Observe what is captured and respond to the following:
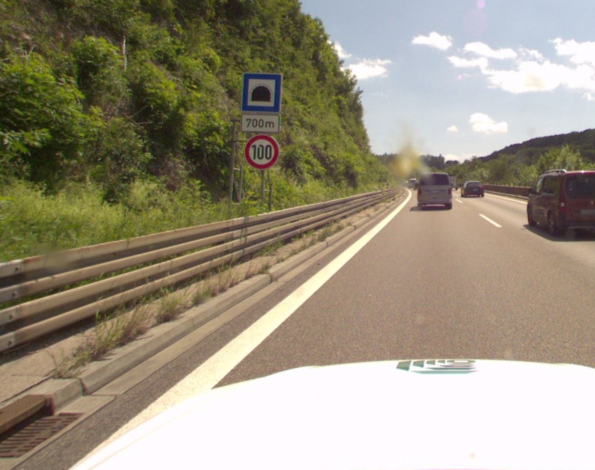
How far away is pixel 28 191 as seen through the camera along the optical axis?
8.44 meters

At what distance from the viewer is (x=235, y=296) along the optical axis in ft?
22.1

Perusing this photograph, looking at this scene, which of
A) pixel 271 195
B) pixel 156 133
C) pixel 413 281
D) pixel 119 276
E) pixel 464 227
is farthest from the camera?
pixel 271 195

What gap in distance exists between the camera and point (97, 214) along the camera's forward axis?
9627mm

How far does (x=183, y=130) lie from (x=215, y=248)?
23.9ft

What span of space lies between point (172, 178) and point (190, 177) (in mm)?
735

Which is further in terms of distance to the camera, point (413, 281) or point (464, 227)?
point (464, 227)

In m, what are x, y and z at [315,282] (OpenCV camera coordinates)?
(0.35, 0.71, 7.69)

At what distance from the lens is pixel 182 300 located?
5699 millimetres

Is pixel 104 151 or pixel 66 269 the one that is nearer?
pixel 66 269

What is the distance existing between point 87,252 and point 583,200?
10.4 metres

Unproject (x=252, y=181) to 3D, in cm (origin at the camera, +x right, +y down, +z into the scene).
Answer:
(-125, -171, 1639)

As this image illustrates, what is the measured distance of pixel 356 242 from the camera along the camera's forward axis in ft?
40.2

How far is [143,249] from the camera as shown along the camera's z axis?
6163mm

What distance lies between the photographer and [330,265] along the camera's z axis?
30.0 ft

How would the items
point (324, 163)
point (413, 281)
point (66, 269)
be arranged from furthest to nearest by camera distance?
point (324, 163) → point (413, 281) → point (66, 269)

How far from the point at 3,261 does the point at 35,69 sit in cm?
660

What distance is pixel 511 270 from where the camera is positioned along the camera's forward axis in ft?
24.8

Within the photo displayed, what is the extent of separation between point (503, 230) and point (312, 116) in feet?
66.8

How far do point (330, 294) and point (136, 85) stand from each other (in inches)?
375

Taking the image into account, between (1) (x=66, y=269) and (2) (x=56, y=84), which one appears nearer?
(1) (x=66, y=269)

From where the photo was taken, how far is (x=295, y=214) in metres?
11.7

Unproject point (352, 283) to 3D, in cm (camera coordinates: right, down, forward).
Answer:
(89, 72, 750)
